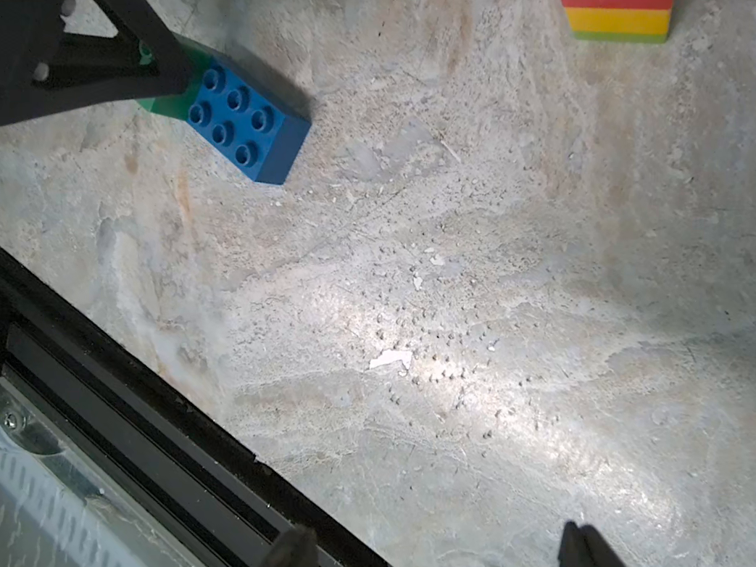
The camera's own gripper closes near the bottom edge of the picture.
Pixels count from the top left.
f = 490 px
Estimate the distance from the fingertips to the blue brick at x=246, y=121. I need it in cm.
It measures 18.1 centimeters.
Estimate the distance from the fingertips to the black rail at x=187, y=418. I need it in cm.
It measures 22.3 centimeters.
